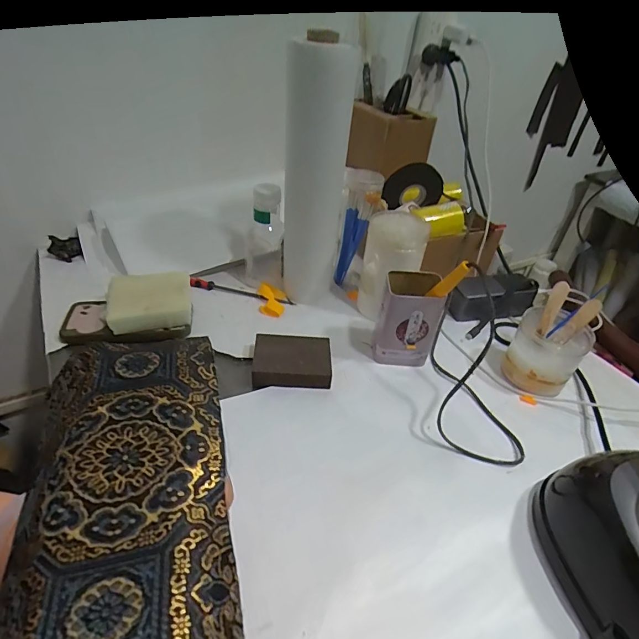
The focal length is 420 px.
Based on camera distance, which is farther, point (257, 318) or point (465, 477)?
point (257, 318)

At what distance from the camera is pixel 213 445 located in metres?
0.154

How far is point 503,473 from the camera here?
447mm

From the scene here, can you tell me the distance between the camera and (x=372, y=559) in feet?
1.227

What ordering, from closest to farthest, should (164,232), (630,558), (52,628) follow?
(52,628) → (630,558) → (164,232)

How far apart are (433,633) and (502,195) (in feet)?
3.921

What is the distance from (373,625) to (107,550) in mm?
294

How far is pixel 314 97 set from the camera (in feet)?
1.675

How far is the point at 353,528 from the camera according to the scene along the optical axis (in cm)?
39.4

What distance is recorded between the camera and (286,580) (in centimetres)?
35.3

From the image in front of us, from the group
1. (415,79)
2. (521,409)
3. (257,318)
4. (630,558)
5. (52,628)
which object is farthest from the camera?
(415,79)

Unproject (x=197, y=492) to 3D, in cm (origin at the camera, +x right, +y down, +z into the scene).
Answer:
(-4.1, 5.8, 14.0)

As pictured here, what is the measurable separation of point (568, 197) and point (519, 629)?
4.600ft

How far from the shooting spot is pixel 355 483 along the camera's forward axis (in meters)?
0.425

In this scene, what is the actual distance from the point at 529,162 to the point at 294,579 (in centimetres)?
125.4

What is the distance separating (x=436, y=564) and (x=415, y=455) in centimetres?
11.0

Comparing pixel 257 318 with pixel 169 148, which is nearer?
pixel 169 148

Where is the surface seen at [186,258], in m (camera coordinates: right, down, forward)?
(-0.258, -0.117, 0.811)

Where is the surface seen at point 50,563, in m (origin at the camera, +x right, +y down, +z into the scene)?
(-0.077, 0.069, 0.119)

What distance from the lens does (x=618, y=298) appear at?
152.3 cm

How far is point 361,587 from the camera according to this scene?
35.5cm

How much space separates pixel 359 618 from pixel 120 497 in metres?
0.290
